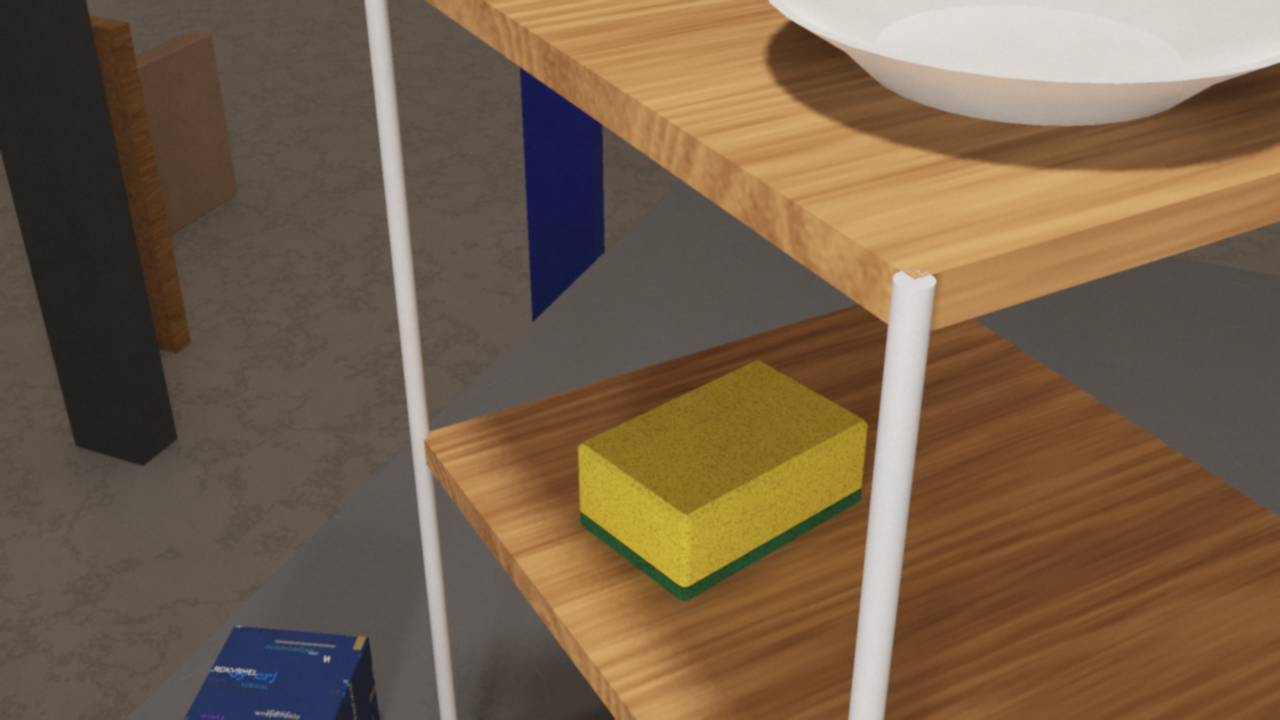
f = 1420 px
depth of the sponge @ (x=720, y=477) Roughly 0.534 m from the viewpoint.
what is distance of pixel (x=337, y=681) to the camera Its depth is about 0.731 m.
Given pixel (x=1260, y=209) and pixel (x=138, y=394), return the one farther from the camera. I'd go with pixel (x=138, y=394).
